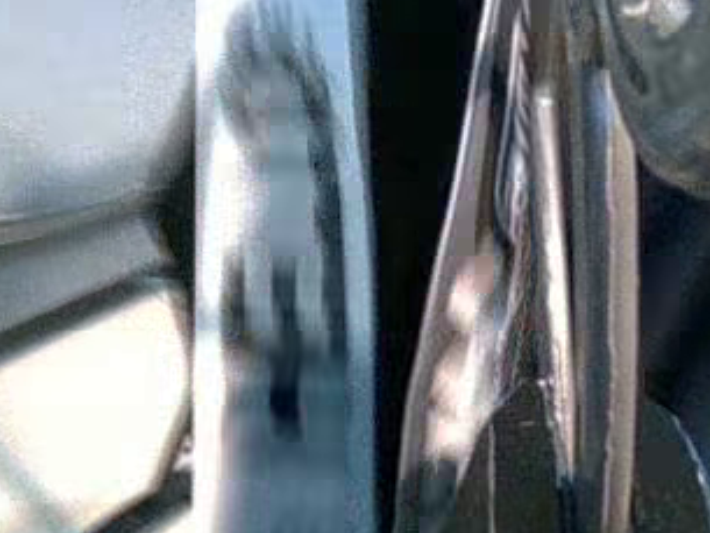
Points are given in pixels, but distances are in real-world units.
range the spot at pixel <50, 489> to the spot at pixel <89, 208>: 13.0 in
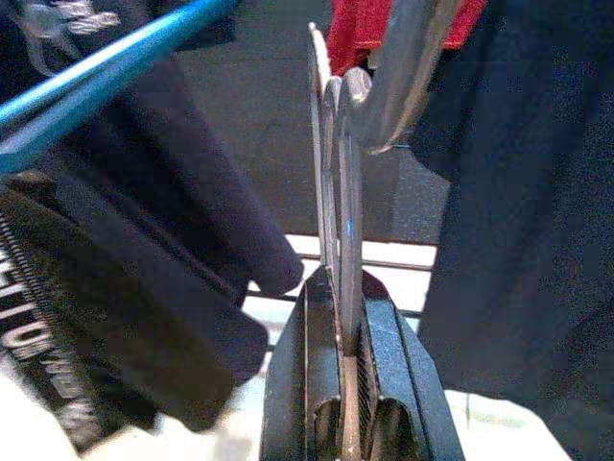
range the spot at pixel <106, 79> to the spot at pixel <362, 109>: 6.8 in
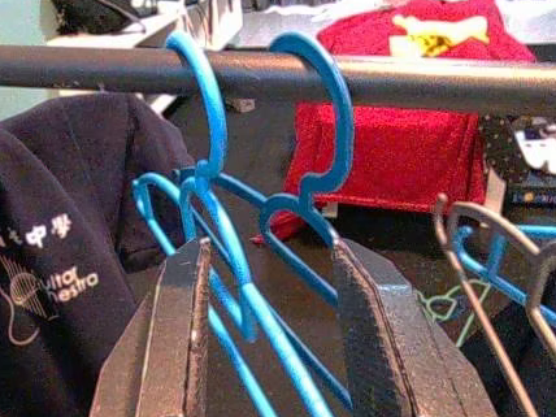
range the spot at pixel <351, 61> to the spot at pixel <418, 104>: 1.1 in
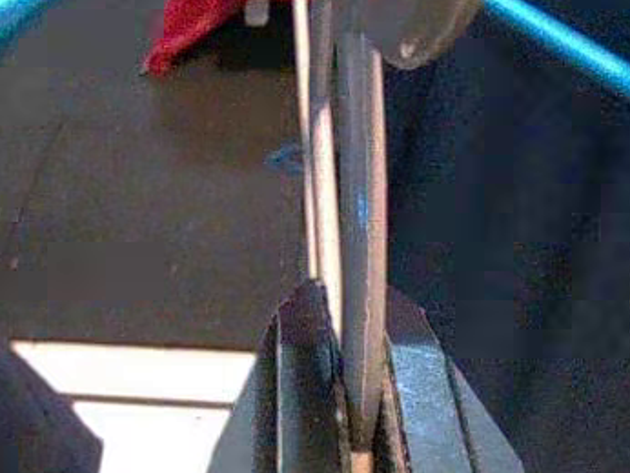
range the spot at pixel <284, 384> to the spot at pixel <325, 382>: 0.2 in
